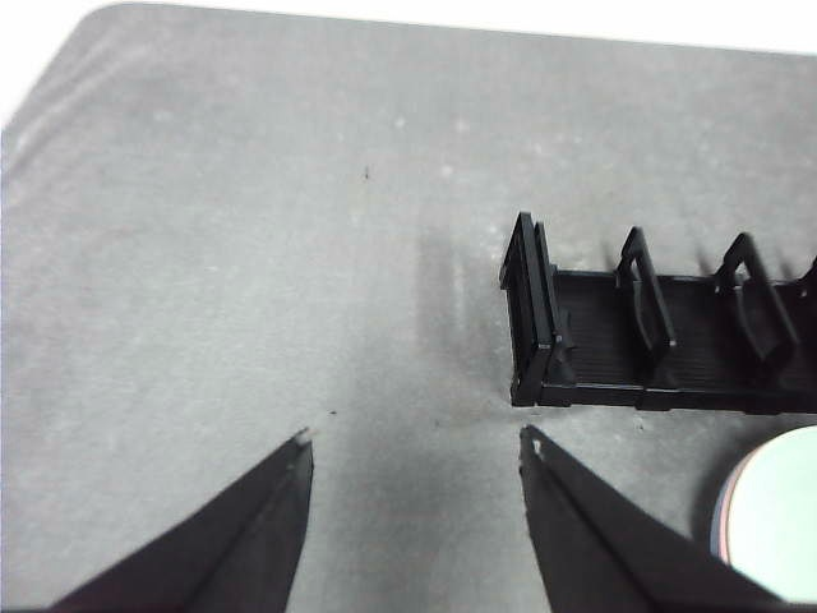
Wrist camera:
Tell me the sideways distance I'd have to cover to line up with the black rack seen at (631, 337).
Maybe 16.2 cm right.
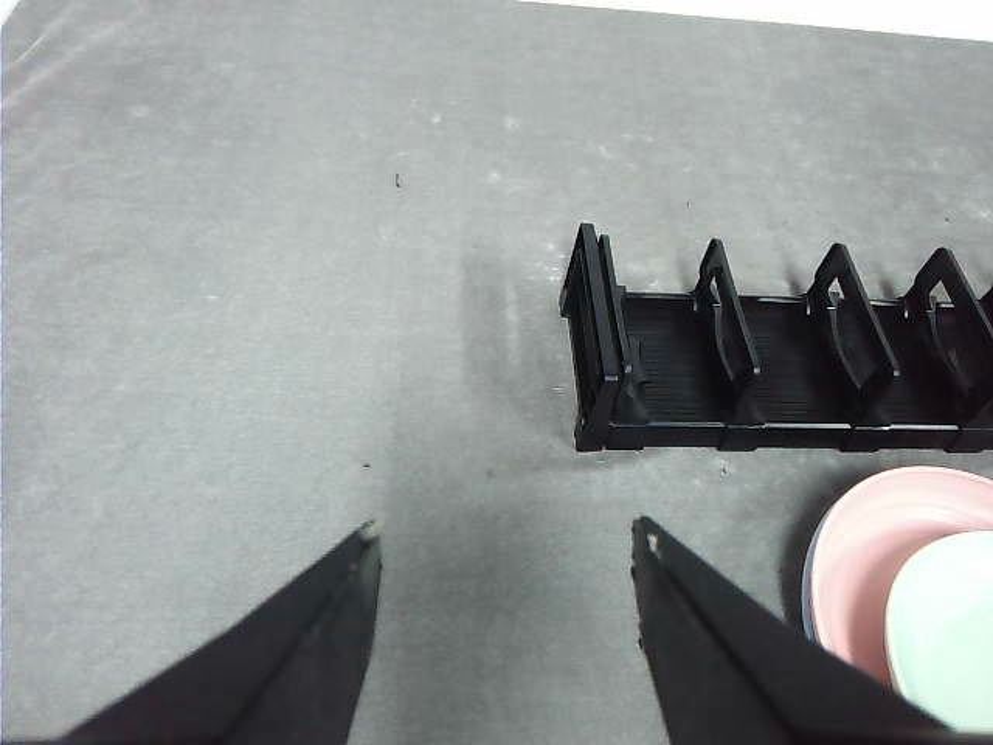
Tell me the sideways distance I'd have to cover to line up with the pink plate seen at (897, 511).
Maybe 22.2 cm right.
